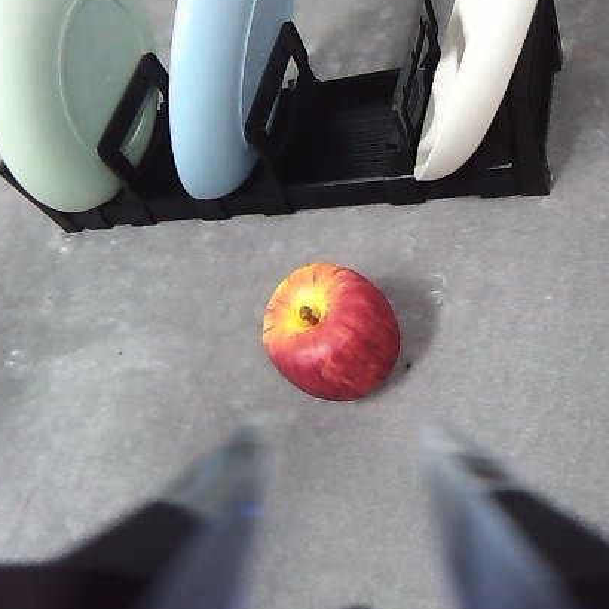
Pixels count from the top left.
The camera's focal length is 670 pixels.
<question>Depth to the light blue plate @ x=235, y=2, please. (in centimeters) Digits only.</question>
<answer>35.2</answer>
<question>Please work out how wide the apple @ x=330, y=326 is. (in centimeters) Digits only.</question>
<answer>7.6</answer>
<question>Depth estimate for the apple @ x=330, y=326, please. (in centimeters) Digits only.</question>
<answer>33.5</answer>
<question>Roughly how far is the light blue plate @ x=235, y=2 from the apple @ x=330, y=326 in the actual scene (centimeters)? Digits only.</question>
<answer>17.8</answer>
